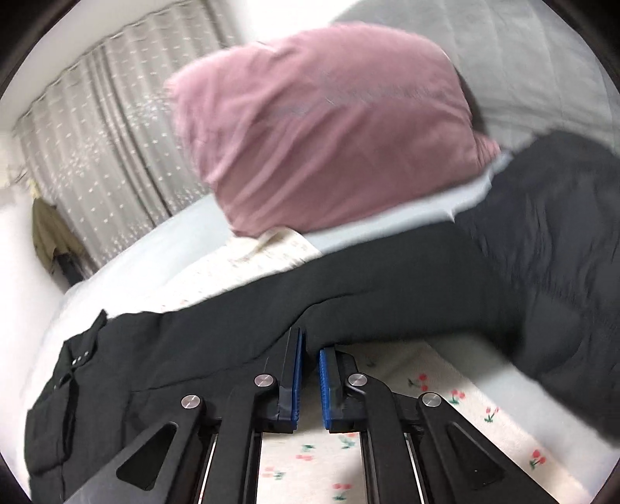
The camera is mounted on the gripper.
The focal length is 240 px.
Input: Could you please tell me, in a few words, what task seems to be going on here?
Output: Handling or folding clothing
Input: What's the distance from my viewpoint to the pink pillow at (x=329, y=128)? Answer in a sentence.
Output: That's 28.0 cm.
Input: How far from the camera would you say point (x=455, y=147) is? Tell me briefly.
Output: 30.7 cm or so.
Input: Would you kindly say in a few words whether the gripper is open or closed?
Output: Slightly open
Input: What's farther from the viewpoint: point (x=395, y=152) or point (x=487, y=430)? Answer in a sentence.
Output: That's point (x=395, y=152).
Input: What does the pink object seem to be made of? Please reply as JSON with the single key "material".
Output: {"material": "fabric"}
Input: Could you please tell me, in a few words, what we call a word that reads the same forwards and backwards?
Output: A palindrome
